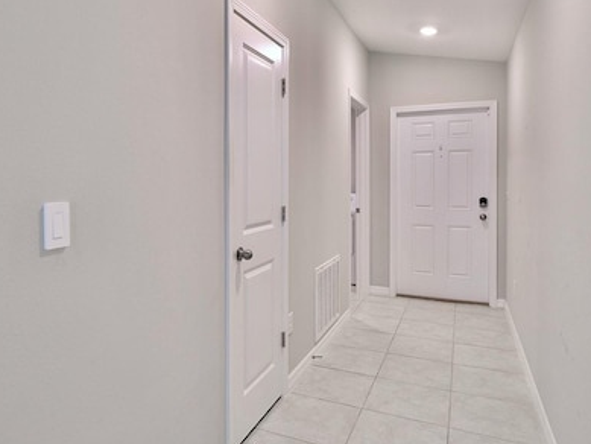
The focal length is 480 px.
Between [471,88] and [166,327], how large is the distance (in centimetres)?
432

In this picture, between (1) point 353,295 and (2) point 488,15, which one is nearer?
(2) point 488,15

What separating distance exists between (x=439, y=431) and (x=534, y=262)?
1245 mm

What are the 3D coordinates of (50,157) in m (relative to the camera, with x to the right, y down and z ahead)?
(-0.63, -0.17, 1.16)

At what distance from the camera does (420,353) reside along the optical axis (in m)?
3.66

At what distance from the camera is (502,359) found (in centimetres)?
361

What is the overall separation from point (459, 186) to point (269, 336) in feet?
10.5

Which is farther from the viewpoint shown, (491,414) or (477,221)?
(477,221)

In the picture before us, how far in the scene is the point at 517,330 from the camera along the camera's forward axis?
3.95 meters

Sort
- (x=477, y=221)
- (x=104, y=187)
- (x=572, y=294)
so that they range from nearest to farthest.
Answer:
1. (x=104, y=187)
2. (x=572, y=294)
3. (x=477, y=221)

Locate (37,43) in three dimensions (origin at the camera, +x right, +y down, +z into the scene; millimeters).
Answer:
(-642, -444, 1095)

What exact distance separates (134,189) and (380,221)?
412 centimetres

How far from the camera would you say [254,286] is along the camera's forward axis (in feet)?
7.92

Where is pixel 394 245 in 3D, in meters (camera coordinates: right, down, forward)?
(1.04, 0.24, 5.29)

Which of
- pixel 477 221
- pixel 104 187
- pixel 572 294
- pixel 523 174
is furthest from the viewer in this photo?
pixel 477 221

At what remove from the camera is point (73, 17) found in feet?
3.95

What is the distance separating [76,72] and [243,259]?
122cm

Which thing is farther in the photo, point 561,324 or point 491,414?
point 491,414

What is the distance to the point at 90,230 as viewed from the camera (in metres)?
1.32

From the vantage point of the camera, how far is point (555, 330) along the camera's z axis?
242 centimetres

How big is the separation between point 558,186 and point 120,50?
6.68 ft

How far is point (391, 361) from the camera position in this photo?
349cm

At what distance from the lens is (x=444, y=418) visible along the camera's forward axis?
2.71 metres
